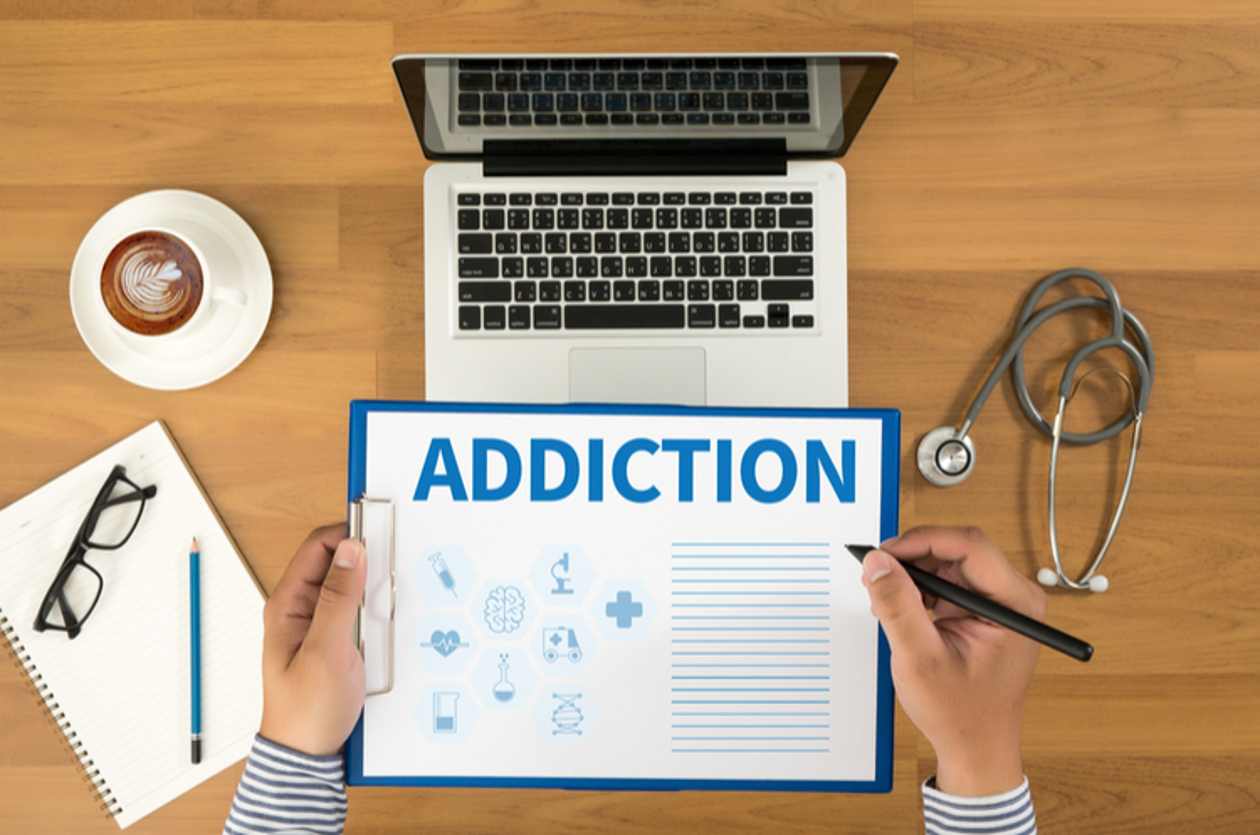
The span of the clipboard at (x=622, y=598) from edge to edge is 23.4 centimeters.
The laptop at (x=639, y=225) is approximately 31.9 centimeters in width.
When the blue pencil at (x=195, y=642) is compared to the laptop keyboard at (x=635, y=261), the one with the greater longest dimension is the laptop keyboard.
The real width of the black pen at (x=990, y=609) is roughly 1.1 centimeters.
